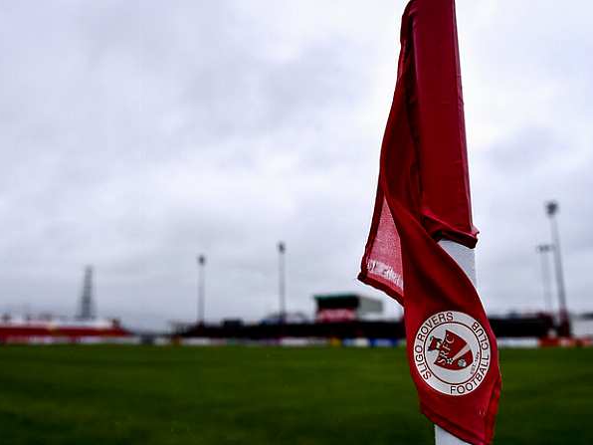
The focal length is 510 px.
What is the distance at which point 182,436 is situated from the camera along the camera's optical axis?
8.98 meters

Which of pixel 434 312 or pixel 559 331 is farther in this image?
pixel 559 331

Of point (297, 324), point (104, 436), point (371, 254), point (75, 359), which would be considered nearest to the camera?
point (371, 254)

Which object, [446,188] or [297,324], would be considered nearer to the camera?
[446,188]

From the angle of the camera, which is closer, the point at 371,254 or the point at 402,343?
the point at 371,254

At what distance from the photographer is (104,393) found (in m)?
14.6

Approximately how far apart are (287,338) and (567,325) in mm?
33942

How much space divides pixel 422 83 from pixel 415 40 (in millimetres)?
358

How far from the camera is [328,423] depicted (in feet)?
33.6

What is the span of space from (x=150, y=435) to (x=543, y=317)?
6509 centimetres

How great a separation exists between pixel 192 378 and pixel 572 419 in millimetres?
12929

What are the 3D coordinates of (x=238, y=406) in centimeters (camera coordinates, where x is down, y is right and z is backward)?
(442, -140, -1232)

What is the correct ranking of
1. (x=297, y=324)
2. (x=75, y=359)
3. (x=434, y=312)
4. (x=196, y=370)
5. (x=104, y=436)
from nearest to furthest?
(x=434, y=312) → (x=104, y=436) → (x=196, y=370) → (x=75, y=359) → (x=297, y=324)

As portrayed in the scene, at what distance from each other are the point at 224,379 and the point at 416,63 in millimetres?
16884

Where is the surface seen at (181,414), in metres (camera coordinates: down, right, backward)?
(4.21, -2.52, -11.21)

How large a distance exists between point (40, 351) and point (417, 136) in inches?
1593

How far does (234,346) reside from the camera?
2234 inches

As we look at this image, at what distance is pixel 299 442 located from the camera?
8592mm

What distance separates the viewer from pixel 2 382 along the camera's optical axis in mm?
16882

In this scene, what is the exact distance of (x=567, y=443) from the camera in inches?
328

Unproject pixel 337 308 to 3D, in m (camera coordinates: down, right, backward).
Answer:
(12.85, 6.19, -77.49)

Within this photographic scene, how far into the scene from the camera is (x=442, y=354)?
11.2ft

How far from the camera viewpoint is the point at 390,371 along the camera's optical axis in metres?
21.5
